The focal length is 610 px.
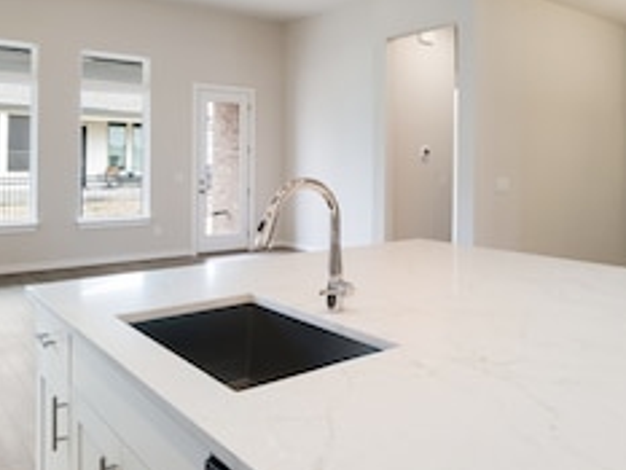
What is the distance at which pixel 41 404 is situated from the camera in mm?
2041

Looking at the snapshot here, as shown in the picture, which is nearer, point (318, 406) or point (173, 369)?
point (318, 406)

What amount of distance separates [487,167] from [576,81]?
5.18 ft

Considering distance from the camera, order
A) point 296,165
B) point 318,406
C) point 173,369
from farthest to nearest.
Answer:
point 296,165
point 173,369
point 318,406

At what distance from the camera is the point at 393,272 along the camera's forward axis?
2.09 m

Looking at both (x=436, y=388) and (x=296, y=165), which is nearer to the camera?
(x=436, y=388)

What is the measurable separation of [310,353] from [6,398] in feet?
7.90

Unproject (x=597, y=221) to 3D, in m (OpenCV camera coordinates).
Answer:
(2.91, -0.15, 5.73)

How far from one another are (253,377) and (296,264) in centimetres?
49

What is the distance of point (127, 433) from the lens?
135cm

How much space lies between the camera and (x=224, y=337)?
6.15 feet

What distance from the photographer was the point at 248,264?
92.1 inches

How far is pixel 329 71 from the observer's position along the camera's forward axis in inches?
283

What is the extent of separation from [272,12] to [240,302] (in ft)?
20.8

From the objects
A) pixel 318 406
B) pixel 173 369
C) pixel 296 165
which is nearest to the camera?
pixel 318 406

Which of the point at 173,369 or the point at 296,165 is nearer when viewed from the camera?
the point at 173,369

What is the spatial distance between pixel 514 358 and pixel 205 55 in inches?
275

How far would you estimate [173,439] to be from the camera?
115 cm

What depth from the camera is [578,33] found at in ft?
17.5

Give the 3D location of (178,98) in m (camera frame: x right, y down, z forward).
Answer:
(-1.49, -1.67, 7.45)

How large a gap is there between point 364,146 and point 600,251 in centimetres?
272

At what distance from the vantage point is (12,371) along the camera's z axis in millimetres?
3906

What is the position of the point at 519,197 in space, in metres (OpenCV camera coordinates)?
(1.83, -0.34, 5.00)
